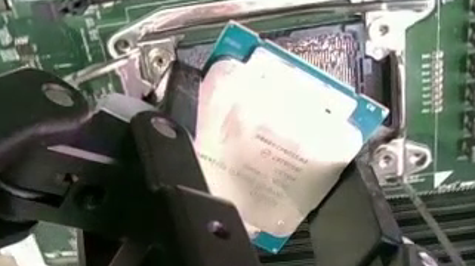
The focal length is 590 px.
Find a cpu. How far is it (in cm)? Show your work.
Location: (287, 144)
Endpoints: (199, 99), (334, 185)
Size in the image = sqrt((334 - 199)^2 + (185 - 99)^2) = 160 px
Real size: about 4.3 cm
Depth = focal length * real size / size in the image = 590 * 4.3 / 160 = 15.9 cm
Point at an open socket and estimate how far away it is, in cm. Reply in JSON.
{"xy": [336, 50], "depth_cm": 18.7}
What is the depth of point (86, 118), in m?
0.110
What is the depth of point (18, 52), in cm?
19.3
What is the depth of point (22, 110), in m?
0.100
